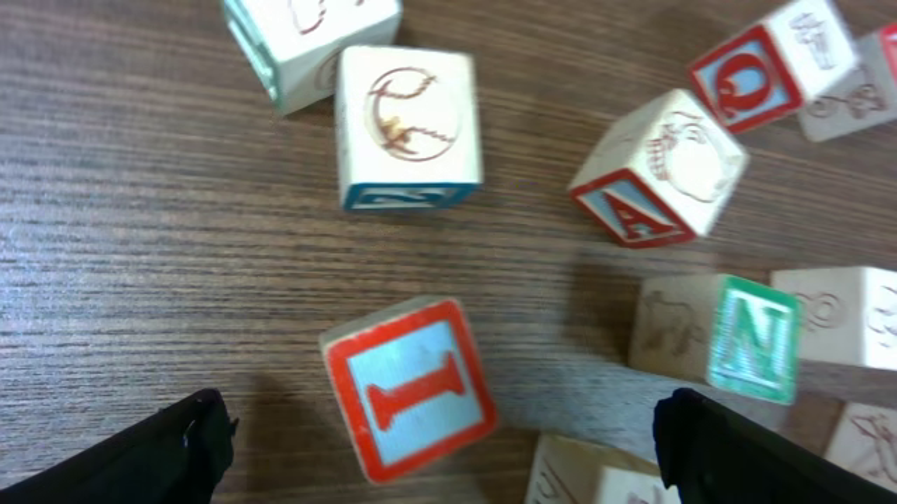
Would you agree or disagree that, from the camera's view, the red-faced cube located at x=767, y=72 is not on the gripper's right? disagree
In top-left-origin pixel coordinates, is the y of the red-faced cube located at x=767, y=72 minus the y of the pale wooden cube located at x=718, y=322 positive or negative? negative
